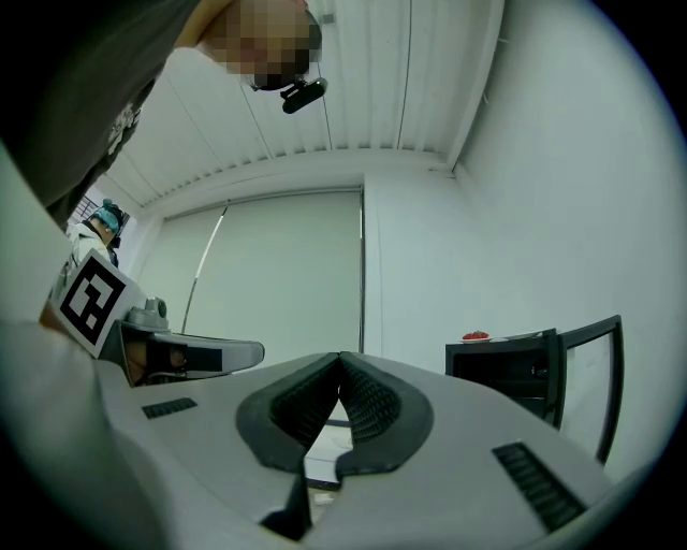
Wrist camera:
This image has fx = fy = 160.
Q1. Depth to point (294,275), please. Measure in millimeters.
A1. 1400 mm.

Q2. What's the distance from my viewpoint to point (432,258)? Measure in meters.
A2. 1.108 m.

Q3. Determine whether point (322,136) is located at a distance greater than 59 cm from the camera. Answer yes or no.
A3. Yes.

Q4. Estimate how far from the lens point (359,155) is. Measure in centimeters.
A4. 152.7 cm.

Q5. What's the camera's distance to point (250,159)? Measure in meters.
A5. 1.610 m.

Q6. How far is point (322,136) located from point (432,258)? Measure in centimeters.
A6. 165.5 cm.

